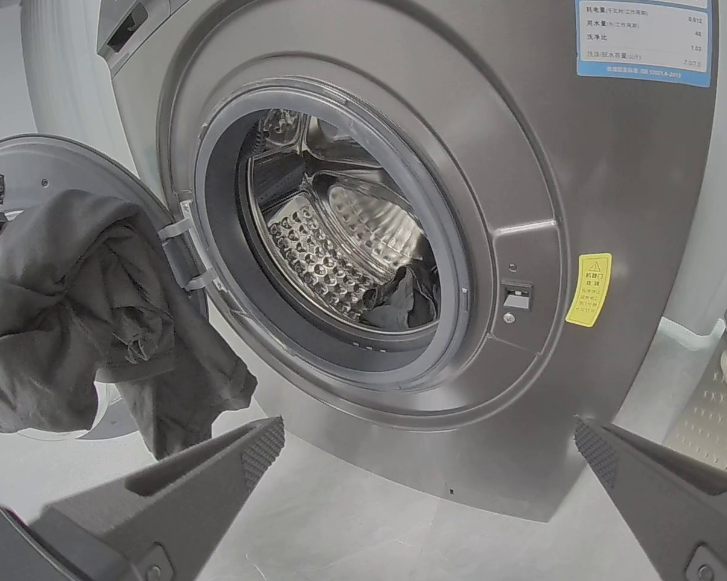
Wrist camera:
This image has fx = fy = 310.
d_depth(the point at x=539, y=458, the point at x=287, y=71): 3.5 inches
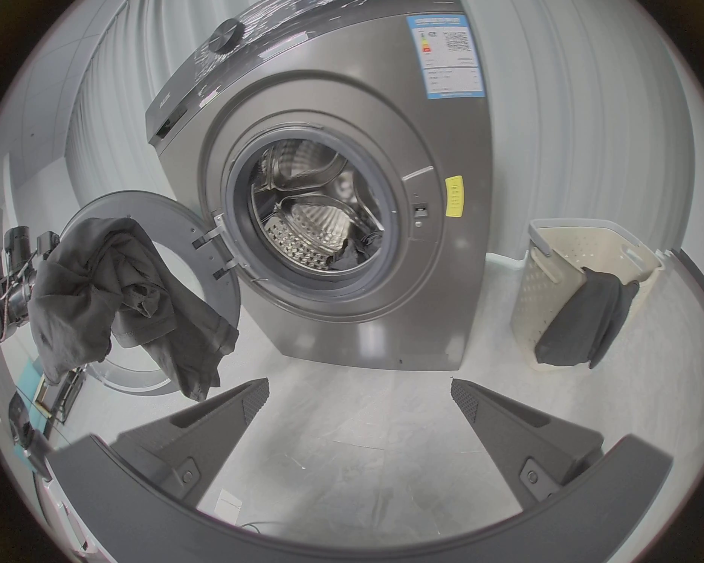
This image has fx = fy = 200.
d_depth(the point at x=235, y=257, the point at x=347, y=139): 7.3 inches
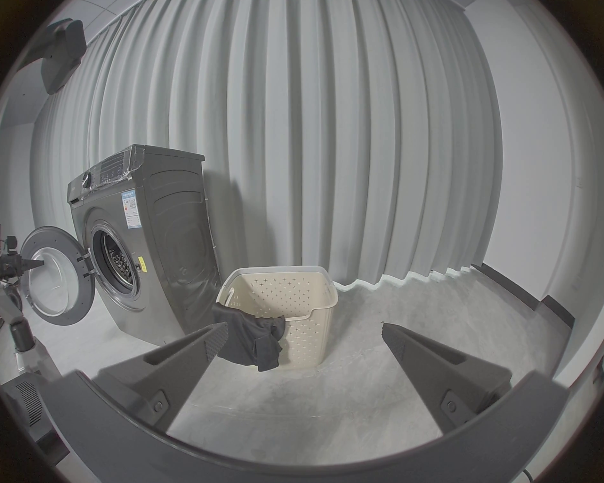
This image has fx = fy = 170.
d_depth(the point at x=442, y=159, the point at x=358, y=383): 11.6 inches
